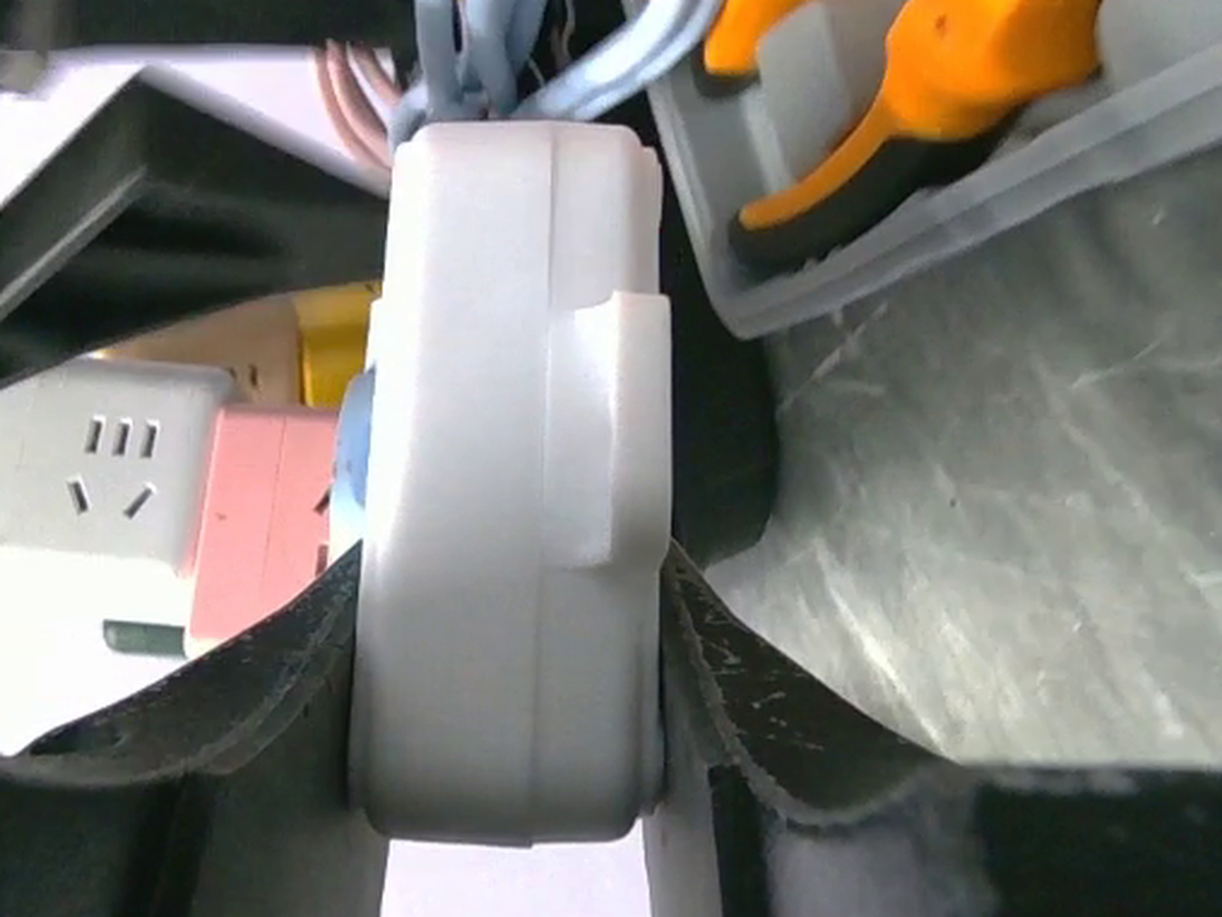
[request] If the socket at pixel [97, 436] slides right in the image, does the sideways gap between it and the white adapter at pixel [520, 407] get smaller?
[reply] yes
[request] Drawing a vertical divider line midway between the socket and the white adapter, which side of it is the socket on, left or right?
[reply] left
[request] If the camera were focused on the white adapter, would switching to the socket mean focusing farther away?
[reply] yes
